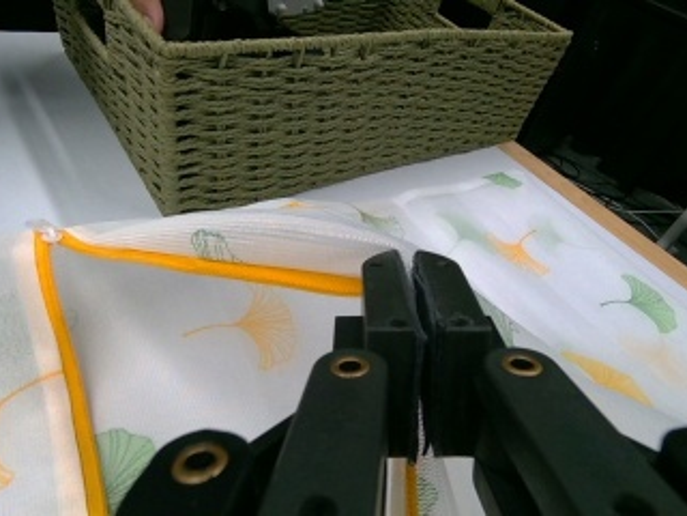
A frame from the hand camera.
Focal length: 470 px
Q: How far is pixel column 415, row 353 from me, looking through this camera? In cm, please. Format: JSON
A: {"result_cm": 8}
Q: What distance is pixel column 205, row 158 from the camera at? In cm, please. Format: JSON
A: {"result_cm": 29}
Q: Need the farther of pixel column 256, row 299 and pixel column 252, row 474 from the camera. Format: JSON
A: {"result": "pixel column 256, row 299"}
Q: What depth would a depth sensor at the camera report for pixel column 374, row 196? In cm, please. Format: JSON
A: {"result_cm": 38}
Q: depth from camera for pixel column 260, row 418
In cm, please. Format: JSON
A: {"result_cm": 23}
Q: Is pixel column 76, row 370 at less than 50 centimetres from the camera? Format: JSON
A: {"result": true}
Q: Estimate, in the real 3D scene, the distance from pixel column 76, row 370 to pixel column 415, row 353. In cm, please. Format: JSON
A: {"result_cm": 21}
